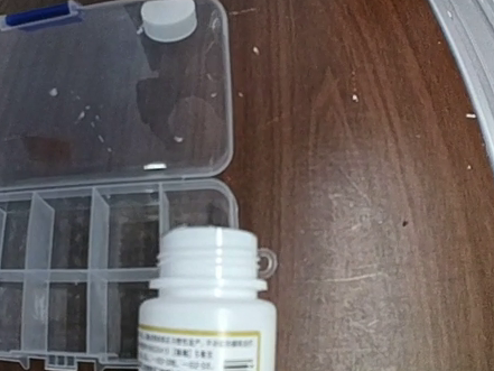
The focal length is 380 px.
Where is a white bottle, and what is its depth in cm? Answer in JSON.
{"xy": [206, 332], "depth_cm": 7.3}
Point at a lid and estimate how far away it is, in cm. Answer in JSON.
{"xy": [59, 94], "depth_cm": 13.0}
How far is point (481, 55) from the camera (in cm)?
17.6
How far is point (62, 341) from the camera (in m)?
0.131
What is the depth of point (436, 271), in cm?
13.3
